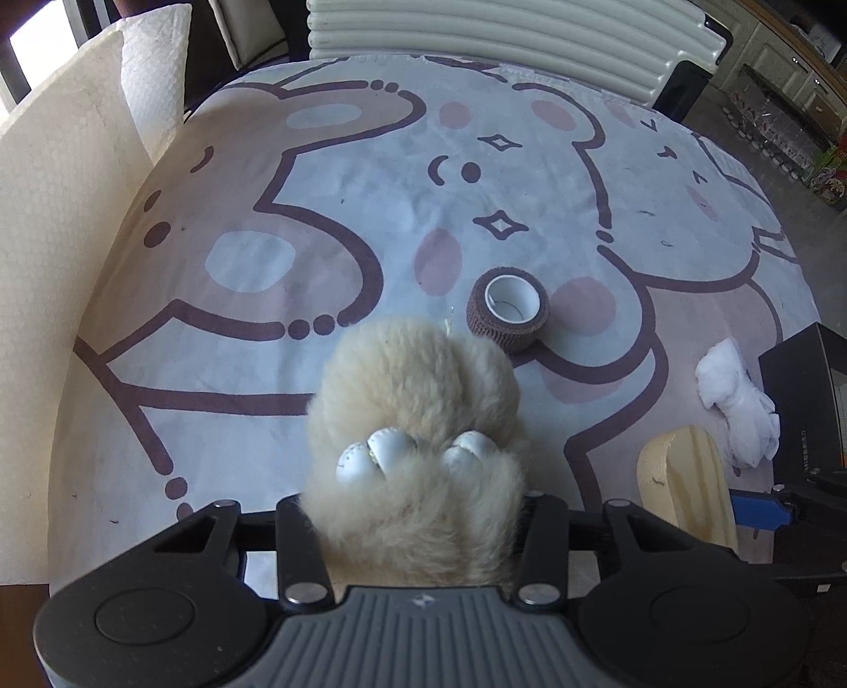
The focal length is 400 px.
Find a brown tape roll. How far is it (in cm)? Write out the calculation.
Location: (507, 304)
Edge pixels: (473, 287), (542, 327)
Apparent size = sqrt((542 - 473)**2 + (327 - 287)**2) = 80 px
Physical size ~ 4.0 cm
Distance from the camera = focal length * physical size / apparent size = 400 * 4.0 / 80 = 20.0 cm
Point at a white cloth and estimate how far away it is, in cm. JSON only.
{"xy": [724, 385], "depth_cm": 20.0}
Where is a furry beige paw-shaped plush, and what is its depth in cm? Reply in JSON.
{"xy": [413, 495], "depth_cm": 9.7}
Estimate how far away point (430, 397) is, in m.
0.12
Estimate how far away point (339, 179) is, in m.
0.24
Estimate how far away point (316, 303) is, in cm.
20.9
